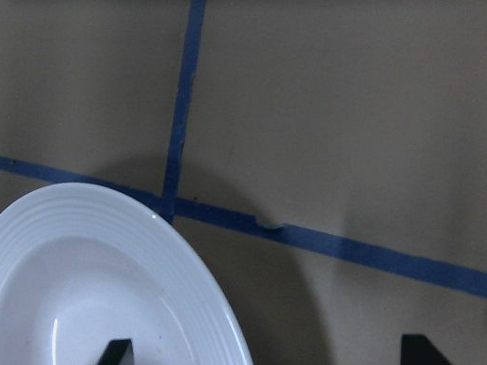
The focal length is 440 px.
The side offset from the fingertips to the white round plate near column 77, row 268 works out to 0.102 m to the left.
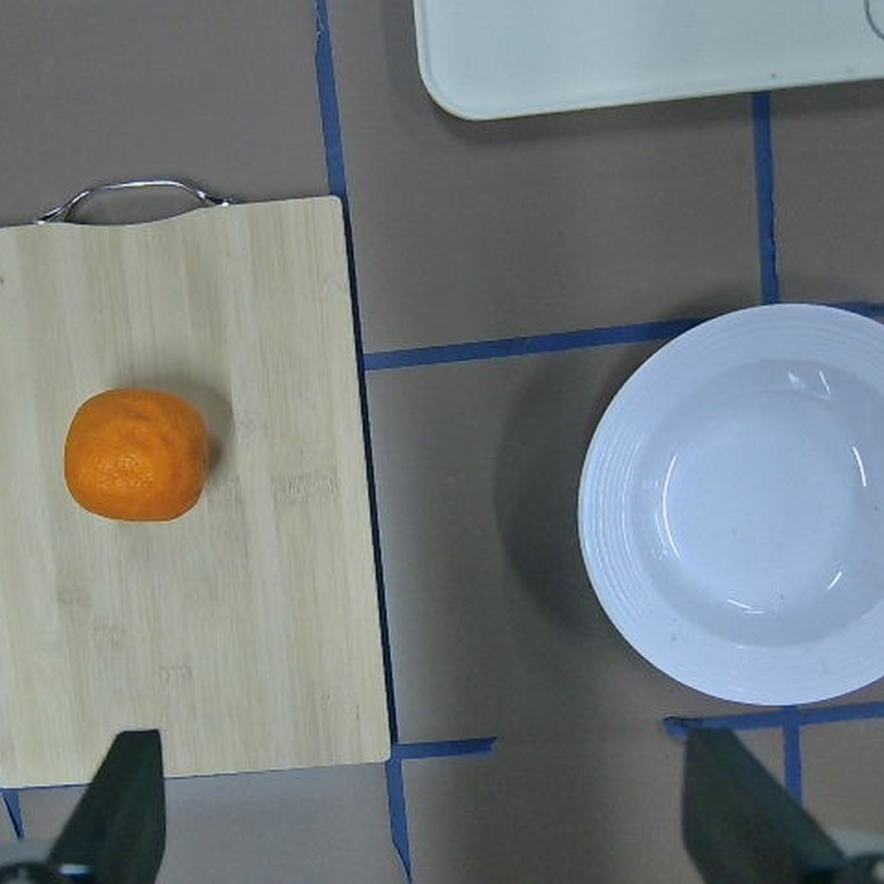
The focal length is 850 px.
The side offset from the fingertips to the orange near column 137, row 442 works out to 0.121 m to the left.
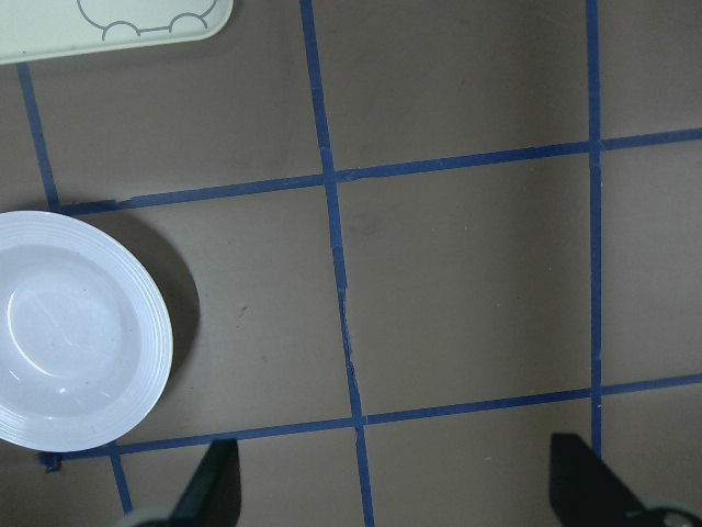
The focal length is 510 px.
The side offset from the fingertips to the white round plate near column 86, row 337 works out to 0.262 m to the left.
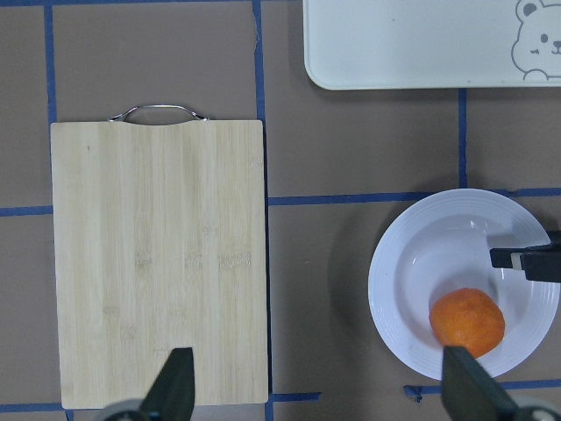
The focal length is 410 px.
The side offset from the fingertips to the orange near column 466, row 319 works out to 0.182 m to the right.
